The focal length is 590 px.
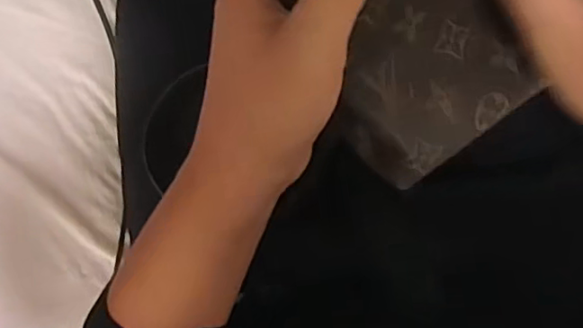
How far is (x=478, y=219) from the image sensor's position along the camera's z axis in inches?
20.27

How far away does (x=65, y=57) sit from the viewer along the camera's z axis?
1.536 feet

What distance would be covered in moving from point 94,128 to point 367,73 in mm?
308

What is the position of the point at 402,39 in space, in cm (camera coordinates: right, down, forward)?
(4.8, -5.5, 25.7)

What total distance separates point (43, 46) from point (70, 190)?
0.408ft

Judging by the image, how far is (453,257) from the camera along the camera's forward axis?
521 millimetres

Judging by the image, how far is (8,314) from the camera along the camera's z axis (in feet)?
1.731

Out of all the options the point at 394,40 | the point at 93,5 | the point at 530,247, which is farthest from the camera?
the point at 530,247

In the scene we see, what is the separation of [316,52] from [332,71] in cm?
1.1

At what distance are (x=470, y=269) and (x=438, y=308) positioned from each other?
4.3cm

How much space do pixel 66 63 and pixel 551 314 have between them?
1.446 ft

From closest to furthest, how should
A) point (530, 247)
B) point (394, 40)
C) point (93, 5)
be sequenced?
point (394, 40)
point (93, 5)
point (530, 247)

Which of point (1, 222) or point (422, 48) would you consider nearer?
point (422, 48)

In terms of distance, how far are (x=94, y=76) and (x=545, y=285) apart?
0.402 meters

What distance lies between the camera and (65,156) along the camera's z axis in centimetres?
49.0

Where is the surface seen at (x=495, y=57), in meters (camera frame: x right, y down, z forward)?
(0.095, -0.051, 0.278)

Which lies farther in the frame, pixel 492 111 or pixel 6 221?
pixel 6 221

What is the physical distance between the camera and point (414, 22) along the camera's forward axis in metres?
0.257

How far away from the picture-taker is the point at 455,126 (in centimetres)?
27.3

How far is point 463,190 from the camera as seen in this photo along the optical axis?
517 mm

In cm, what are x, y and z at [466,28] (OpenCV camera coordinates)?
(8.0, -6.3, 27.1)

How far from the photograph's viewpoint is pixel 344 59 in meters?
0.217

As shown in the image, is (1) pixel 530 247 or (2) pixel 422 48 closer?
(2) pixel 422 48
